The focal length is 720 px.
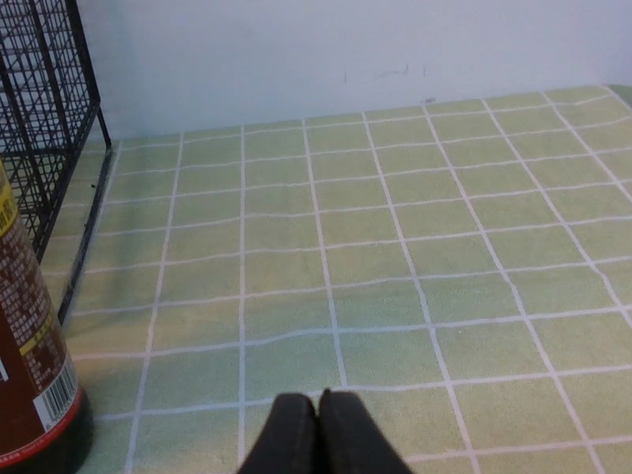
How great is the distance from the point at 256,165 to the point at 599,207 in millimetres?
237

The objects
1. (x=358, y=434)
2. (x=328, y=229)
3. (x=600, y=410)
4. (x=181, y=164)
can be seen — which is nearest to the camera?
(x=358, y=434)

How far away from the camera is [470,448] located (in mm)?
301

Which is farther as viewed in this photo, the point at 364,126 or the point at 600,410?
the point at 364,126

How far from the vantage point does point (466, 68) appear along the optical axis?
0.582 metres

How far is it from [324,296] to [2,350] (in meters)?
0.182

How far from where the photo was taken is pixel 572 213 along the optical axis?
443mm

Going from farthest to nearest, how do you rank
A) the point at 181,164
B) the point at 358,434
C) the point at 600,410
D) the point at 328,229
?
the point at 181,164, the point at 328,229, the point at 600,410, the point at 358,434

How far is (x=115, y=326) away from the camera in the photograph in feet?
1.277

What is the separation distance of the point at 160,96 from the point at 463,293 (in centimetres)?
31.3

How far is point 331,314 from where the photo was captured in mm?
382

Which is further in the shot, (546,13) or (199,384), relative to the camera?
(546,13)

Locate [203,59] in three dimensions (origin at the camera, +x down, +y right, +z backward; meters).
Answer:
(-0.138, -0.088, -0.562)

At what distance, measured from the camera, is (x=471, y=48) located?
0.574 meters

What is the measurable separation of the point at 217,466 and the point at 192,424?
28mm

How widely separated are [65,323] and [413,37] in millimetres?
341

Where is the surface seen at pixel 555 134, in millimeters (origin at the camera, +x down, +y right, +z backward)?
(-74, 173, -531)

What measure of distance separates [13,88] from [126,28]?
0.551ft

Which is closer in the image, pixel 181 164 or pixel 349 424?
pixel 349 424

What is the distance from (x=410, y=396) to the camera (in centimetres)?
32.9

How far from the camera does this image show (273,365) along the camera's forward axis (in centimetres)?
35.3

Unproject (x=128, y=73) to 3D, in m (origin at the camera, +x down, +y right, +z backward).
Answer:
(-0.129, -0.147, -0.565)

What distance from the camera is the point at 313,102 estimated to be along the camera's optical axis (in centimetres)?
58.9
